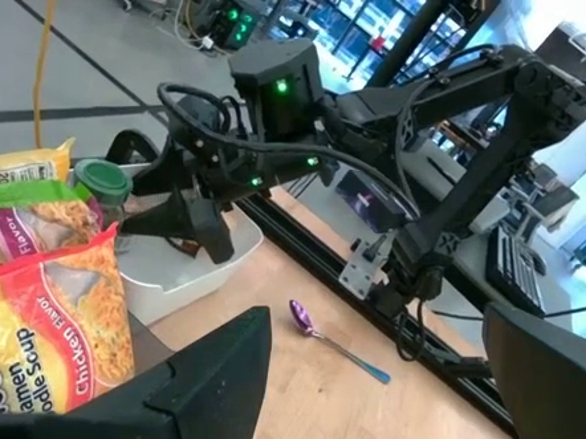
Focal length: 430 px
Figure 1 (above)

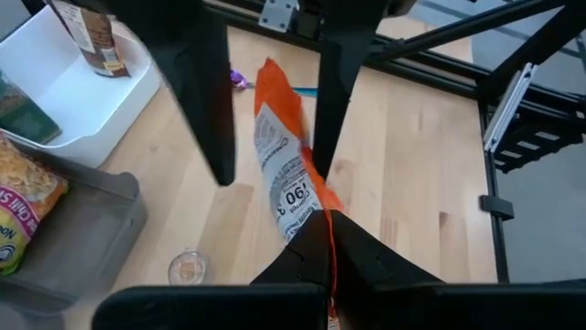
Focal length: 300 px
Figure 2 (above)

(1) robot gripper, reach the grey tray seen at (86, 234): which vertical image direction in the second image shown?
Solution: down
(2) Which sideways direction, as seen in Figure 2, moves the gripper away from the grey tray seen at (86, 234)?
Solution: right
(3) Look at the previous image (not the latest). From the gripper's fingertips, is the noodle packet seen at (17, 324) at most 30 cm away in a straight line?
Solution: yes
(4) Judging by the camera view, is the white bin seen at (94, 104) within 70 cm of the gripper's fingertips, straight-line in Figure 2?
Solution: yes
